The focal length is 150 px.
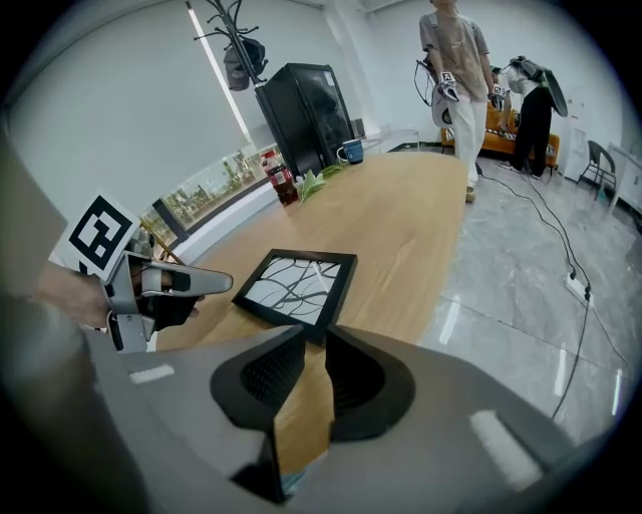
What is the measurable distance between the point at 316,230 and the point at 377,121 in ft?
7.098

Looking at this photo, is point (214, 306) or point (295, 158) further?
point (295, 158)

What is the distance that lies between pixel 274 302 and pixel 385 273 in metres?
0.133

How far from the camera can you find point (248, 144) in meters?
0.950

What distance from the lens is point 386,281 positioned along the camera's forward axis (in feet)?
0.506

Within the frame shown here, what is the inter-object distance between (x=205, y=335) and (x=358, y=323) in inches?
8.51

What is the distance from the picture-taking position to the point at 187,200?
0.870 m

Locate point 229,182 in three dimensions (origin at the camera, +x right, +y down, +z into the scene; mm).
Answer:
(-694, -538, 1035)

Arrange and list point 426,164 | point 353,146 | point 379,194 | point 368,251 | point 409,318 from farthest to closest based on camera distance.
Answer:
point 353,146, point 426,164, point 379,194, point 368,251, point 409,318

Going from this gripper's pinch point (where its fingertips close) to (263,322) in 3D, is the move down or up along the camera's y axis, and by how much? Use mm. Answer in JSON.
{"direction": "down", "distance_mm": 33}

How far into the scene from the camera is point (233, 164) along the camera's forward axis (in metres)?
0.993

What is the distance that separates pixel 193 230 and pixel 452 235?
1.354m

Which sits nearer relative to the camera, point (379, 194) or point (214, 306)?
point (214, 306)

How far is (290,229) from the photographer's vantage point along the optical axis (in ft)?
1.015

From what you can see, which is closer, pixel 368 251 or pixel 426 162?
pixel 368 251

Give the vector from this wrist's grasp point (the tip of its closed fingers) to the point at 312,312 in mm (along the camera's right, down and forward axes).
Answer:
(2, 8, 38)

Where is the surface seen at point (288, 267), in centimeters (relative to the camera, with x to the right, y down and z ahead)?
(-4.1, 2.3, 20.8)

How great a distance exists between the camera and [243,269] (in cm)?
26.0

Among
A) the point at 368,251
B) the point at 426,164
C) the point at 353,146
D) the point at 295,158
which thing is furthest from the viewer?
the point at 295,158

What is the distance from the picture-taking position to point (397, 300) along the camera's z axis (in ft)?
0.441

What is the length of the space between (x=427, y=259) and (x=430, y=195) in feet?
0.555

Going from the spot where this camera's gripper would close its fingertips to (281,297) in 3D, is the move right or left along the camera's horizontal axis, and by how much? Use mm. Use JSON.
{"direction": "left", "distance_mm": 36}

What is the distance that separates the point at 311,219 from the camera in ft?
1.023

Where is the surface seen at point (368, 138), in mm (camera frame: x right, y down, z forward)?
(485, -1074, 1212)

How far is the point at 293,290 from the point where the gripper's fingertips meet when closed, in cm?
7.1

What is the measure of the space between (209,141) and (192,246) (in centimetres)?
72.2

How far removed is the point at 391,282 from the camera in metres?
0.151
